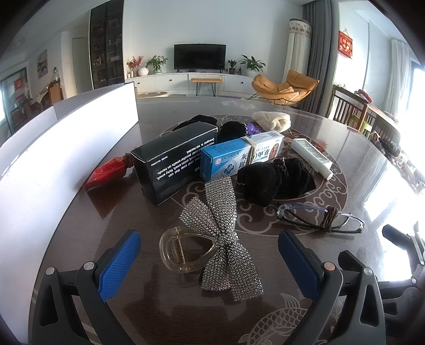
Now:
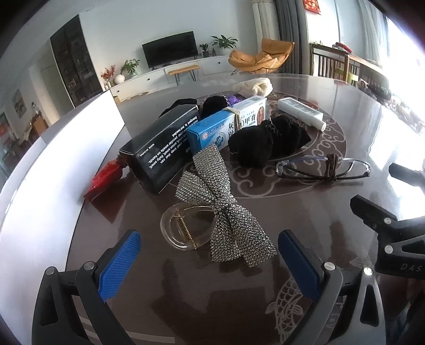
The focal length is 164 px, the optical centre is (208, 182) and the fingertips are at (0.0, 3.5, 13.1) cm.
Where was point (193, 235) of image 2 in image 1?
[187, 258]
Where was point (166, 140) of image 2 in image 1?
[180, 156]
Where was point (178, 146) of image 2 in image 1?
[189, 163]
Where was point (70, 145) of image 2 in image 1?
[80, 129]
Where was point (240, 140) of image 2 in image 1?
[252, 176]
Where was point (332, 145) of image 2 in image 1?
[333, 196]
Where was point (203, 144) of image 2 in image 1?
[214, 169]
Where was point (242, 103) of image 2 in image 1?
[260, 136]
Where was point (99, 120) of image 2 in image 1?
[115, 111]
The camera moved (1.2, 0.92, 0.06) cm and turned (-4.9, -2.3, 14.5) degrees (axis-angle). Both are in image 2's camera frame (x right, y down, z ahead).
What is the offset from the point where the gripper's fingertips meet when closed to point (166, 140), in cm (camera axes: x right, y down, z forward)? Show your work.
Match in image 1: (180, 156)
Lens distortion: small
Without the rotation = (180, 156) rotated by (4.9, 2.3, -14.5) degrees = (179, 149)
Shift in x = 179 − 166 = 13 px
Pixels from centre = 179 − 208 = -29 px
Depth = (focal length × move right − pixels from centre × move ahead) / shift = (164 × 1.2 − (-29) × 0.06) / 13 = (196.8 − (-1.74)) / 13 = 198.54 / 13 = 15.3 cm
Right of the camera ≈ -4.0 cm
Down from the camera ≈ -4.1 cm
Offset = (right, down, depth) − fingertips = (-4.0, -4.1, 15.3) − (0.0, 3.5, 13.1) = (-4.0, -7.6, 2.2) cm
Between the fingers? no
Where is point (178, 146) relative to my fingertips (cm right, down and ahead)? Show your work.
Match in image 1: (189, 163)
Lens distortion: too large to triangulate
Depth by eye ≈ 16.5 cm
Right of the camera ≈ -3.1 cm
Down from the camera ≈ -3.8 cm
Offset = (right, down, depth) − fingertips = (-3.1, -3.8, 16.5) − (0.0, 3.5, 13.1) = (-3.1, -7.3, 3.4) cm
Between the fingers? no
